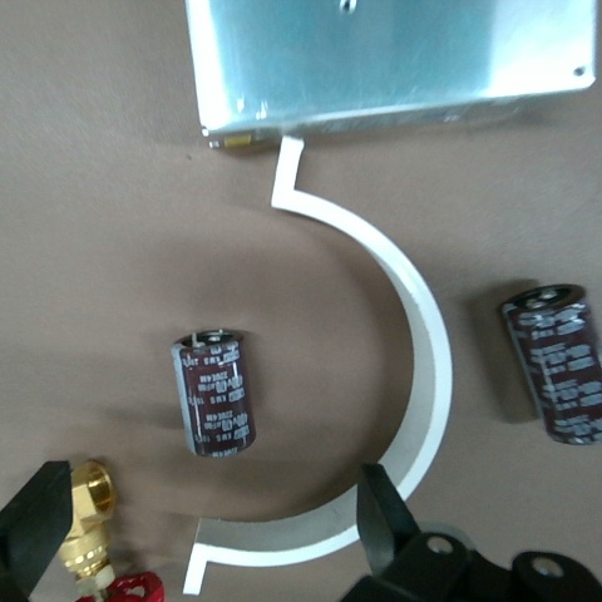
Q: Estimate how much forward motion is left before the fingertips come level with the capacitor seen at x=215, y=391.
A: approximately 3.1cm
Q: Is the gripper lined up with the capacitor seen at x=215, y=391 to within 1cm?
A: no
